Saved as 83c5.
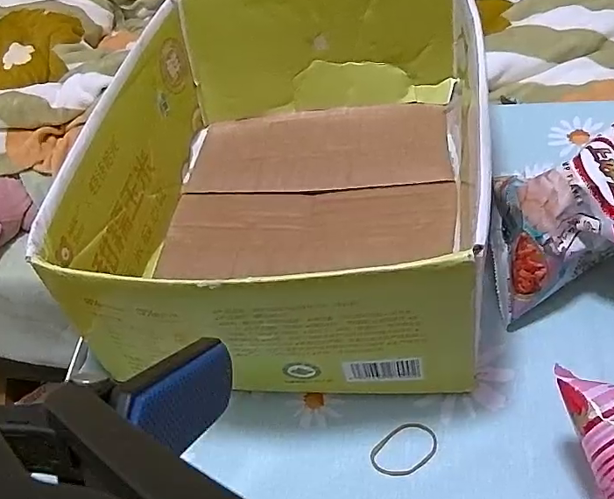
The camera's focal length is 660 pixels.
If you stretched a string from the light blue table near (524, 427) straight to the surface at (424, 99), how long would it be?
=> 30.3 cm
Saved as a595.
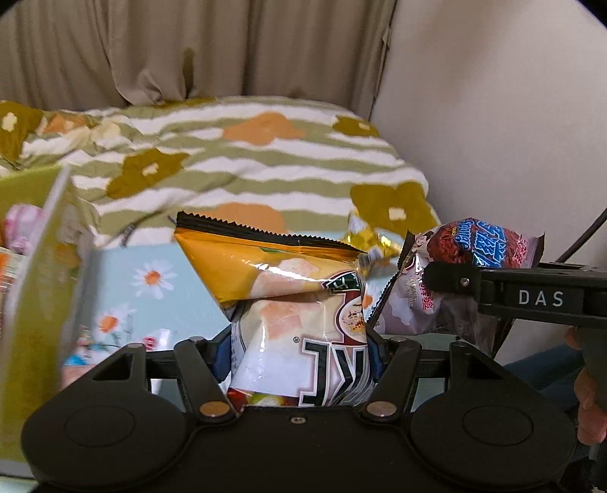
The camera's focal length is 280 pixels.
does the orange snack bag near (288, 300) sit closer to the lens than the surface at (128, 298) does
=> Yes
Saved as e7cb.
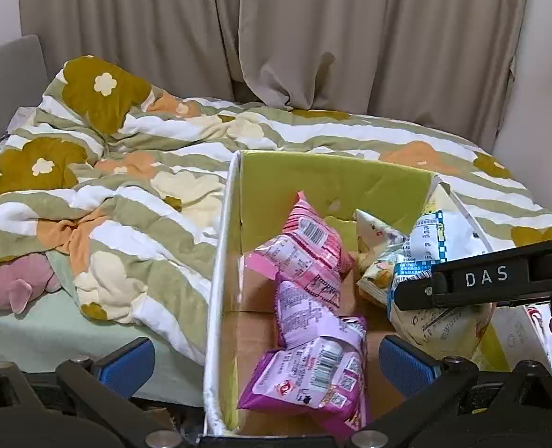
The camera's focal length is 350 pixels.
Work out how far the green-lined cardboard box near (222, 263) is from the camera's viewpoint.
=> 23.5 cm
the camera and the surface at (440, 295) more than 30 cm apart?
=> No
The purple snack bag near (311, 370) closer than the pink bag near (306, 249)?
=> Yes
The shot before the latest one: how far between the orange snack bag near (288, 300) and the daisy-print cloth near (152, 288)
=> 22.7 cm
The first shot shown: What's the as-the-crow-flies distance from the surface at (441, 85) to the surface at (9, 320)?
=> 73.0 cm
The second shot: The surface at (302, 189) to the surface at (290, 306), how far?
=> 64.1 cm
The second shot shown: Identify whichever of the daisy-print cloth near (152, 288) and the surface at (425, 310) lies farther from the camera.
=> The daisy-print cloth near (152, 288)
